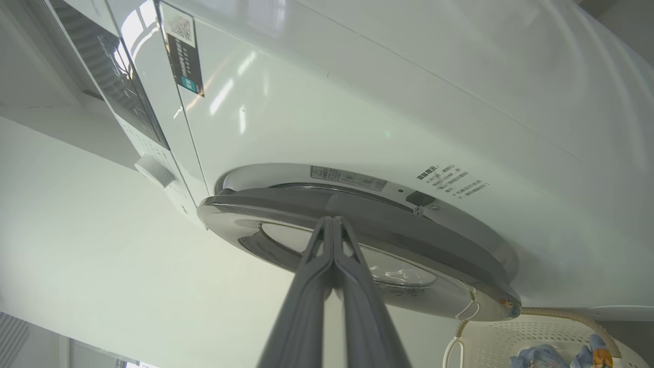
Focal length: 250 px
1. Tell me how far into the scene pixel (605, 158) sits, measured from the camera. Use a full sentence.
The camera is separated from pixel (605, 158) by 13.9cm.
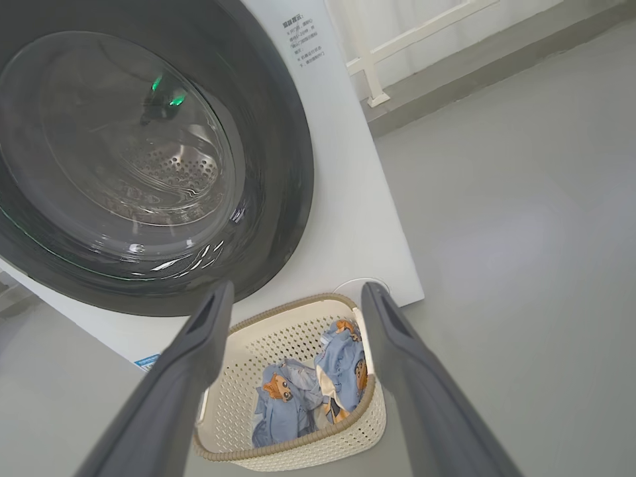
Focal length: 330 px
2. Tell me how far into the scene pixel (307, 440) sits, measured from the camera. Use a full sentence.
The camera is separated from pixel (307, 440) by 37.6cm.
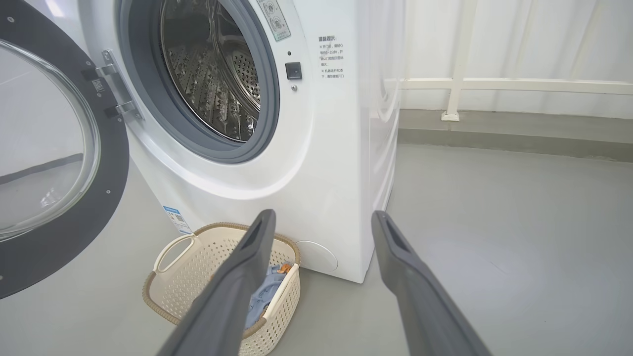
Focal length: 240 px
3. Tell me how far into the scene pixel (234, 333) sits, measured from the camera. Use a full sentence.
The camera is separated from pixel (234, 333) by 6.5cm.
